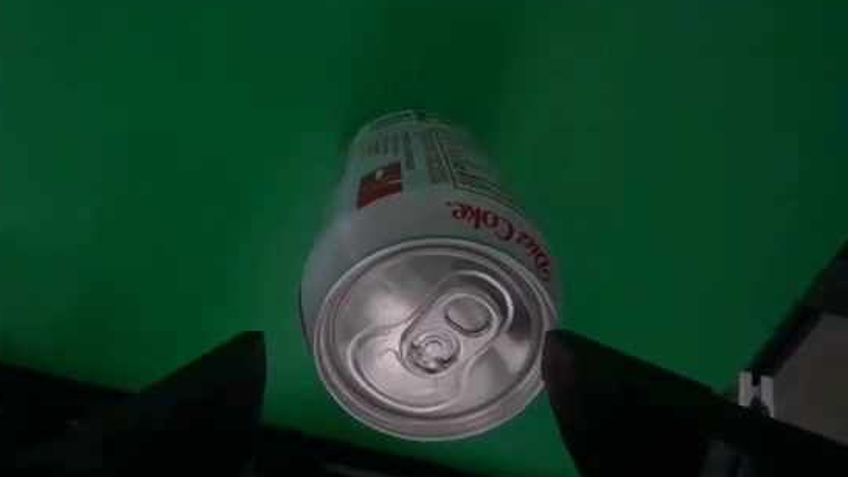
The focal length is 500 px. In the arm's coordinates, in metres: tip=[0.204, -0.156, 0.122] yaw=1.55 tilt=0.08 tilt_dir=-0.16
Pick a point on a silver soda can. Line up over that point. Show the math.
Silver soda can: at (421, 330)
Spot straight below the gripper: (398, 334)
Error right in the picture ≈ 0.005 m
Error up in the picture ≈ 0.001 m
Picture right, in the arm's axes = (cos(yaw), sin(yaw)) = (cos(1.55), sin(1.55)) = (0.021, 1.000)
Picture up, in the arm's axes = (-sin(yaw), cos(yaw)) = (-1.000, 0.021)
Move = error right × picture right + error up × picture up = 0.005 × (0.021, 1.000) + 0.001 × (-1.000, 0.021) = (-0.001, 0.005) m
Target = tip + move = (0.204, -0.156) + (-0.001, 0.005) = (0.203, -0.151) m
Distance to move = √((-0.001)² + 0.005²) = 0.005 m
Lined up already (within 0.02 m)? 0.005 < 0.02, so yes
